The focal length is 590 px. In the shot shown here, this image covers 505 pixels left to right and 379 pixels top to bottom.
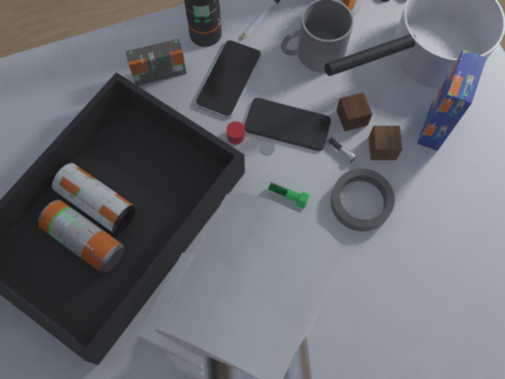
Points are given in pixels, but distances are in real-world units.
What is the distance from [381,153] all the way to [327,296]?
0.830 ft

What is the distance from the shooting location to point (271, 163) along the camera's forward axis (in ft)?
3.28

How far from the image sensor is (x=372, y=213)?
0.97 metres

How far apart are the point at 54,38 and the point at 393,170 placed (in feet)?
5.13

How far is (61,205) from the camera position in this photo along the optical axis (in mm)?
920

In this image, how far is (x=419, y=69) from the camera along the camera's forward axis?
3.363 ft

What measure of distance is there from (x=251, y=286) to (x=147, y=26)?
820mm

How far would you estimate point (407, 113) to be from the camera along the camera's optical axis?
103.6cm

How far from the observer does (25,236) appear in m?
0.95

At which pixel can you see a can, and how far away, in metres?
(80, 236), 0.894 metres

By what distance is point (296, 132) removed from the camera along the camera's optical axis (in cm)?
101.2

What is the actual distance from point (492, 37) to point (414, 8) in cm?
14.7

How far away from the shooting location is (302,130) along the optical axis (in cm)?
101.3

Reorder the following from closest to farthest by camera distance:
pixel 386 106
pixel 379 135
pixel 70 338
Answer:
pixel 70 338 → pixel 379 135 → pixel 386 106

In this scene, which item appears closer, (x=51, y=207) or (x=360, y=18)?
(x=51, y=207)

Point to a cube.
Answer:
(353, 111)

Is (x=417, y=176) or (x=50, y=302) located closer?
(x=50, y=302)

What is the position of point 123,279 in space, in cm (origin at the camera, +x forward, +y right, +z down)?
(92.4, -20.2, 14.2)

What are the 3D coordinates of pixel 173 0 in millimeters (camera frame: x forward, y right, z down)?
(2190, -294, -702)
